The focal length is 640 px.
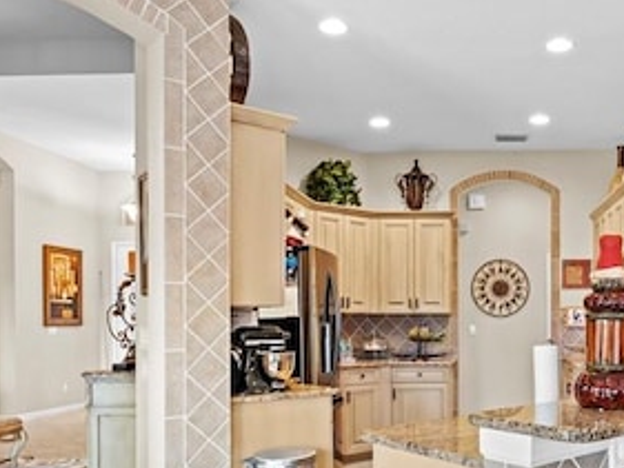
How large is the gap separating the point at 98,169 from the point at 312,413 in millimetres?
7218

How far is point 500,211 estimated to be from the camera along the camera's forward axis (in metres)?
6.84

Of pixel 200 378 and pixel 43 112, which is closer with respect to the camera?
pixel 200 378

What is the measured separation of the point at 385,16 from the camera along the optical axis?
12.8 ft

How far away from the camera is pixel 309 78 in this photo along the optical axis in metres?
5.05

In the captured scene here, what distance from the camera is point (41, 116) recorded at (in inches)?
285

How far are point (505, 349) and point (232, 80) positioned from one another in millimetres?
4477

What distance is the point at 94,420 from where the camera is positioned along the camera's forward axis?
4124mm

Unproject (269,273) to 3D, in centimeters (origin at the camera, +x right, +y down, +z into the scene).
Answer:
(-19, 22, 342)

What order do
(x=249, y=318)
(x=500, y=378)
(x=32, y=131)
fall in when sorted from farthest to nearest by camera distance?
(x=32, y=131), (x=500, y=378), (x=249, y=318)

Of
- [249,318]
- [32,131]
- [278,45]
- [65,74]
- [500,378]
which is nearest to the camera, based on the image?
[249,318]

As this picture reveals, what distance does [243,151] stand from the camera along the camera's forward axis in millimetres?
3417

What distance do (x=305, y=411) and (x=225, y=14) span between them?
1.98m

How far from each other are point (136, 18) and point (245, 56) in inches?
25.6

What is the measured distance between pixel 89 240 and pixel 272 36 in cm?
591

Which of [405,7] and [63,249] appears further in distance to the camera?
[63,249]

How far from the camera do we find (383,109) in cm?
562

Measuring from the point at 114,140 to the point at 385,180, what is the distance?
10.2ft

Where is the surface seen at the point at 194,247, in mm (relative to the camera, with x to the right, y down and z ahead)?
(-506, 80, 3150)

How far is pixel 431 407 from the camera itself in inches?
234

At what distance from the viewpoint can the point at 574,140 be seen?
6.24 meters

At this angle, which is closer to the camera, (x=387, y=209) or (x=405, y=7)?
(x=405, y=7)

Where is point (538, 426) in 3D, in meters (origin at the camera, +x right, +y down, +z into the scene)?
(0.51, 0.44, 1.34)
